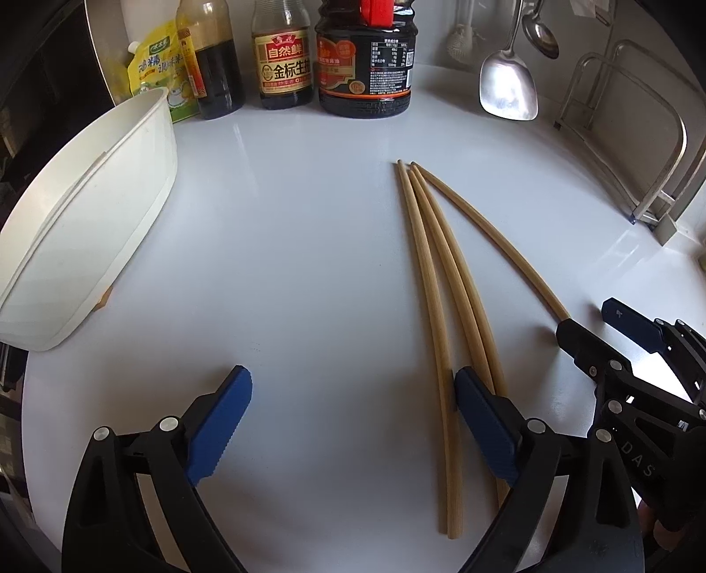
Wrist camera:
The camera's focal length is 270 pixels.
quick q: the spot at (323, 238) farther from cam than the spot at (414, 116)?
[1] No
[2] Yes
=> 1
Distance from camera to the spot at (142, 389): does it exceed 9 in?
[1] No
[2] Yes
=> 1
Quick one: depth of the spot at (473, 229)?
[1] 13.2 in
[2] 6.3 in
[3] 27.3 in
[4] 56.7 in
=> 2
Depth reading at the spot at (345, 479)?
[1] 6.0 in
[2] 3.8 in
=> 2
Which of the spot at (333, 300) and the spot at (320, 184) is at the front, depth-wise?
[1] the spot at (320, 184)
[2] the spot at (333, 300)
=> 2
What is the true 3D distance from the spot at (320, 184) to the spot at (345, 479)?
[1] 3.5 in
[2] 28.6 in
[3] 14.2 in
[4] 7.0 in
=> 4
